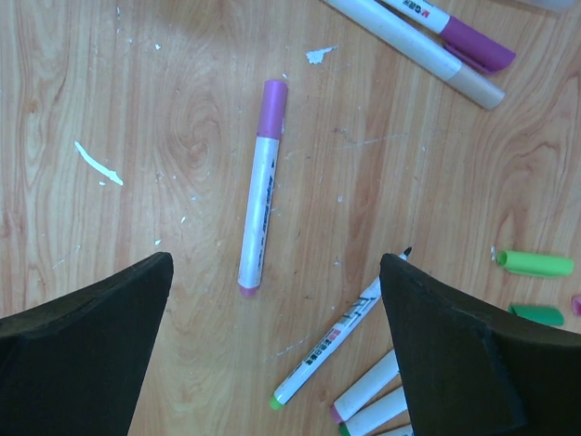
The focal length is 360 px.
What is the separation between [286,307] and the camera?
0.227m

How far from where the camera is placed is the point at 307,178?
0.691ft

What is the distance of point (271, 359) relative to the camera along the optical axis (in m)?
0.234

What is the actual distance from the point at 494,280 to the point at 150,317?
206 millimetres

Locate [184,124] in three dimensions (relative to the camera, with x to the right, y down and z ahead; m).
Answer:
(-0.059, -0.053, 0.202)

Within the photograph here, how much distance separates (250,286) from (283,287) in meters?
0.024

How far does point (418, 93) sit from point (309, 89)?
6.2 centimetres

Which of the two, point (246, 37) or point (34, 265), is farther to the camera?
point (34, 265)

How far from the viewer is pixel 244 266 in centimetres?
21.1

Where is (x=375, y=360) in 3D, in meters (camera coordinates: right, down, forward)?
(0.056, 0.093, 0.237)

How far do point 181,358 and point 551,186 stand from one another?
254 mm

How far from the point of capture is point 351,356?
236mm

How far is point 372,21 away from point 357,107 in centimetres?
4.4

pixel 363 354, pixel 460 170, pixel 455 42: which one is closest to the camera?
pixel 455 42

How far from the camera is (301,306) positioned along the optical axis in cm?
22.7

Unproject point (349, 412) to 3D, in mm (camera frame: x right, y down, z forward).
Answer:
(38, 125, 232)

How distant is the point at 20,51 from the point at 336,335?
9.36 inches

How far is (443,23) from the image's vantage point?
0.612 feet

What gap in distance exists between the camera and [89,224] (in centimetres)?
21.1

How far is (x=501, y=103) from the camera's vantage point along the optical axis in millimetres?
206

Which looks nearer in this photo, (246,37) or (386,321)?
(246,37)

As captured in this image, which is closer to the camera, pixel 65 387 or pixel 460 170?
pixel 65 387

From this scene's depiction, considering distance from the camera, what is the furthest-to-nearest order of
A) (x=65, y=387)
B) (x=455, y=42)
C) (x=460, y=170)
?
(x=460, y=170), (x=455, y=42), (x=65, y=387)
